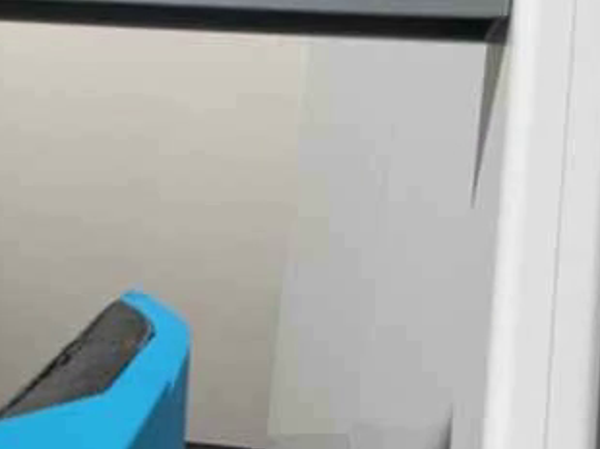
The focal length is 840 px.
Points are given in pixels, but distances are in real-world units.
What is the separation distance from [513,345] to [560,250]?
0.021m

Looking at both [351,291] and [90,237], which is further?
[90,237]

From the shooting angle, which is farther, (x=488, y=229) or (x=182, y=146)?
(x=182, y=146)

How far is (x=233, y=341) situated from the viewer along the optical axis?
30.65 inches

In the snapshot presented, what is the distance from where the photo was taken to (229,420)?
0.781 m

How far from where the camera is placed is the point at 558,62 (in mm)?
179

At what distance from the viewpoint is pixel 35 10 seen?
19.4 centimetres

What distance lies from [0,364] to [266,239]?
11.59 inches

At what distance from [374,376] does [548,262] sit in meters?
0.174

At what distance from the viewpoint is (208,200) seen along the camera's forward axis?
0.769 metres

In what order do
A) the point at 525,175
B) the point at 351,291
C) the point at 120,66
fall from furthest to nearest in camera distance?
the point at 120,66
the point at 351,291
the point at 525,175

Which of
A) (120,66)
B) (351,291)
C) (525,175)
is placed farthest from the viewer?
(120,66)

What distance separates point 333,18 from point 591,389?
0.093 meters

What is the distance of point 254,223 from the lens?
0.770m

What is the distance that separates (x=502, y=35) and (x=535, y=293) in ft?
0.185

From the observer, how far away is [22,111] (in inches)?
30.04

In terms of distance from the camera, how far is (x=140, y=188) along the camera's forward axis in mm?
770

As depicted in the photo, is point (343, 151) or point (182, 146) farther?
point (182, 146)

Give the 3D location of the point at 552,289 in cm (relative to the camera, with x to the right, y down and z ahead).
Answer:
(4.8, 1.3, 17.4)

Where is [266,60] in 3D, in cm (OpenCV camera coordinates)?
(-3.0, -14.4, 74.7)

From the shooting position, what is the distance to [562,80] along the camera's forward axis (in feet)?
0.587

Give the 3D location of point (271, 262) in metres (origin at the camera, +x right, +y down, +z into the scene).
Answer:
(-0.026, 0.035, 0.773)

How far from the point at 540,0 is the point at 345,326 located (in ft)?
0.731
